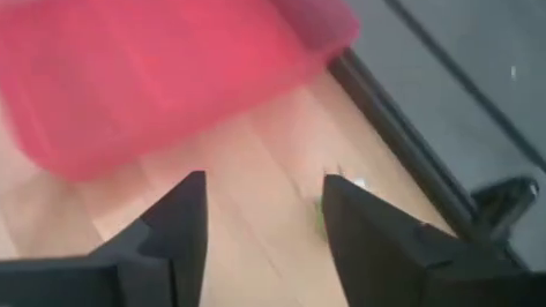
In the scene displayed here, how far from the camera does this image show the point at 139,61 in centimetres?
30.1

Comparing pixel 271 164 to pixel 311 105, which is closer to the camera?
pixel 271 164

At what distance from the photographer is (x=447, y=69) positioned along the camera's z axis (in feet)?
5.27

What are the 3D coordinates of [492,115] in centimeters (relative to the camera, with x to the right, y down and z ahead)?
(87.6, -15.5, 158.7)

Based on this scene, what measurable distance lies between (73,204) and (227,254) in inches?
4.46

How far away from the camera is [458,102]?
1.56 meters

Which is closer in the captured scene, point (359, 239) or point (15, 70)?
point (359, 239)

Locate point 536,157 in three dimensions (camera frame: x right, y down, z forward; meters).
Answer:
(1.020, 0.012, 1.565)

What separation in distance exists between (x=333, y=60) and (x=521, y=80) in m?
1.72

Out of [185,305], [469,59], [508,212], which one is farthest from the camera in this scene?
[469,59]

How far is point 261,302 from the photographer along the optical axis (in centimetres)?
26.6

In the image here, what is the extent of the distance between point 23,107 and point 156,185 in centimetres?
11.4

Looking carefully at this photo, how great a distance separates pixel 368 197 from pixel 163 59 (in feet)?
0.87

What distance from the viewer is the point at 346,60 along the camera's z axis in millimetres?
352

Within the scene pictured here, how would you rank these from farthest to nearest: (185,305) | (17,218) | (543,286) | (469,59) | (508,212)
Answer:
(469,59)
(508,212)
(17,218)
(185,305)
(543,286)

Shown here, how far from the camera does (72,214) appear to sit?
0.799 ft

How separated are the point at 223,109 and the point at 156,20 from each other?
113 mm

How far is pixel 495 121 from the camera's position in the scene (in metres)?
1.57

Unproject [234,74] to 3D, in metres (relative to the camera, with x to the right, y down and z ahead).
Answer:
(-0.034, -0.071, 0.328)

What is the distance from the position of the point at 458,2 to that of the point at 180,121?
1935 mm

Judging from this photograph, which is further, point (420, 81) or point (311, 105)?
point (420, 81)

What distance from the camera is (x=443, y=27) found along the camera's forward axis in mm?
1707

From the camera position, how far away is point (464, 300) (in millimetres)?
53
